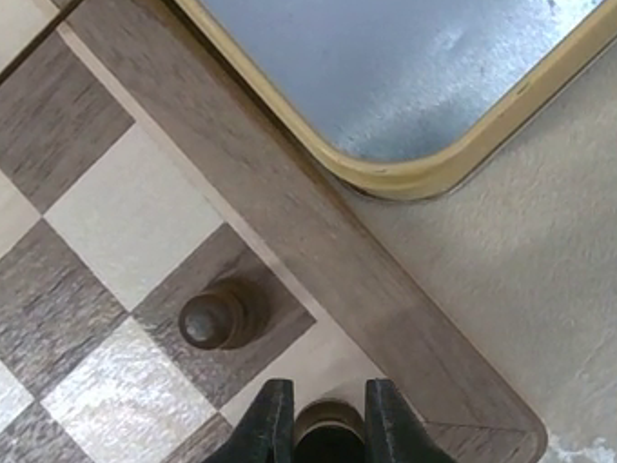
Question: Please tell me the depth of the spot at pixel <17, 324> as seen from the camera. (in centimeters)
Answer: 18.3

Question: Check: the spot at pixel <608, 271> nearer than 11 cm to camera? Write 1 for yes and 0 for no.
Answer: 0

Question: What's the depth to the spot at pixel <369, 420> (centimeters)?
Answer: 12.5

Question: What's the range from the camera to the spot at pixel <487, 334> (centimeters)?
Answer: 19.3

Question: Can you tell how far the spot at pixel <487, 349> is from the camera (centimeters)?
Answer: 19.3

